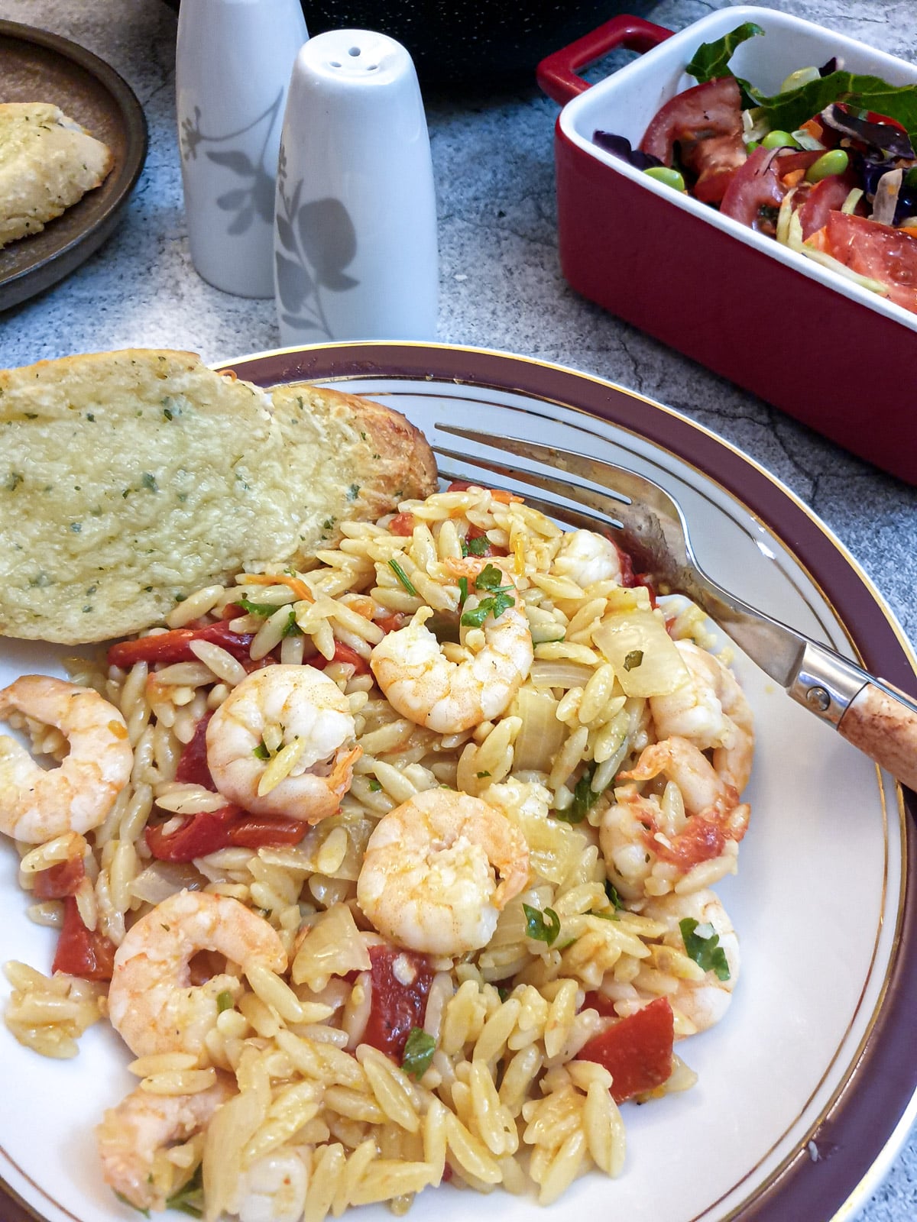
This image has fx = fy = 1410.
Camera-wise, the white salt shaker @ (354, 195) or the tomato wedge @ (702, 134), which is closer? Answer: The white salt shaker.
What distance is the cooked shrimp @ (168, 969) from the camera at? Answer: 307 mm.
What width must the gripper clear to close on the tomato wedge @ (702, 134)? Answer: 34 mm.
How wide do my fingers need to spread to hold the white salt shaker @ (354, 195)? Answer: 46 mm.
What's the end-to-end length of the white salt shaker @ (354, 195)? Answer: 90 mm.
